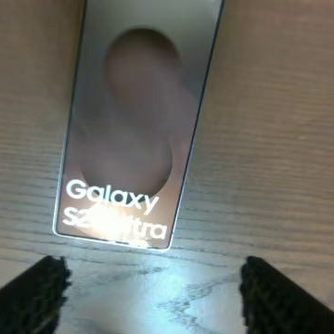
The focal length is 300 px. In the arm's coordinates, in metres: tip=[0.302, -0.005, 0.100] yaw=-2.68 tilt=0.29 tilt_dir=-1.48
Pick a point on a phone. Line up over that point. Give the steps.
Phone: at (135, 121)
Where the gripper would land: (137, 191)
Offset right in the picture ≈ -0.001 m
Offset up in the picture ≈ 0.044 m
Picture right, in the arm's axes = (cos(yaw), sin(yaw)) = (cos(-2.68), sin(-2.68)) = (-0.895, -0.445)
Picture up, in the arm's axes = (-sin(yaw), cos(yaw)) = (0.445, -0.895)
Move = offset right × picture right + offset up × picture up = -0.001 × (-0.895, -0.445) + 0.044 × (0.445, -0.895) = (0.020, -0.039) m
Target = tip + move = (0.302, -0.005) + (0.020, -0.039) = (0.322, -0.044) m
Distance to move = √(0.020² + (-0.039)²) = 0.044 m
Already lined up (within 0.02 m)? 0.044 ≥ 0.02, so no
